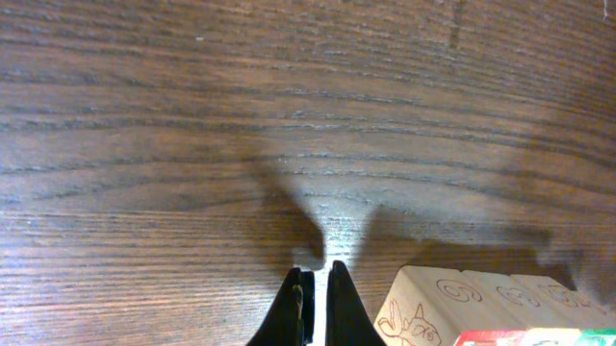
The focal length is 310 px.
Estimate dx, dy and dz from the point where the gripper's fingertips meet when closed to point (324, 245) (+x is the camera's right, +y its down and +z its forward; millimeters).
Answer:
(6, -11, 5)

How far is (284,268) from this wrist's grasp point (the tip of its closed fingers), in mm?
8

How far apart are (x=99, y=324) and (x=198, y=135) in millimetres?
61

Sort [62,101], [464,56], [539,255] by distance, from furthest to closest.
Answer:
[539,255]
[464,56]
[62,101]

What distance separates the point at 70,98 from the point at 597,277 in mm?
236

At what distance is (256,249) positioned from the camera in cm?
9.2

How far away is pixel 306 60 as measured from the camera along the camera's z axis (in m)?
0.08

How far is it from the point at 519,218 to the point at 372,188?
2.85 inches

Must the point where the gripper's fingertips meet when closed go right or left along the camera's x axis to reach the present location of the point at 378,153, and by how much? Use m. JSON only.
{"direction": "right", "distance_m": 0.022}

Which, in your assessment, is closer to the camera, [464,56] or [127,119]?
[127,119]

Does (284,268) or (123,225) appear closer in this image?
(123,225)

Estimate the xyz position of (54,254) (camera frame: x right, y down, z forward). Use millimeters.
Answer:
(-62, 20, 75)

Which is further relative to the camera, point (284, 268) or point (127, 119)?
point (284, 268)

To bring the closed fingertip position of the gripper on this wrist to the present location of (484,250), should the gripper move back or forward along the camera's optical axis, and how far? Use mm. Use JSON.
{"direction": "forward", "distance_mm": 31}

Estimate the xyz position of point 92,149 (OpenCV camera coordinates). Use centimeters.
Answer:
(-4.9, -0.5, 7.0)

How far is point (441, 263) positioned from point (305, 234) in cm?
6.0

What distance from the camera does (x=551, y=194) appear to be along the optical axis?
0.13m

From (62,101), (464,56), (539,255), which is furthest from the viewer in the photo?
(539,255)

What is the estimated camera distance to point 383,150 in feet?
0.31

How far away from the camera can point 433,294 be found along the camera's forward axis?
0.10 meters

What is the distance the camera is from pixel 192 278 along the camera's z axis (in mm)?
89

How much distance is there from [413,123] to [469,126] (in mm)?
22

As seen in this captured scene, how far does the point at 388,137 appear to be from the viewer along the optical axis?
93mm

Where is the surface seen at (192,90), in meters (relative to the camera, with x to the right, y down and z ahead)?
(-0.027, -0.019, 0.072)

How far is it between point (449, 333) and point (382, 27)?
88 millimetres

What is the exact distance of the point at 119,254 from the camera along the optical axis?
8.0 centimetres

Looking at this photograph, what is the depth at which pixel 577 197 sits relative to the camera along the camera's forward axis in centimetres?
13.3
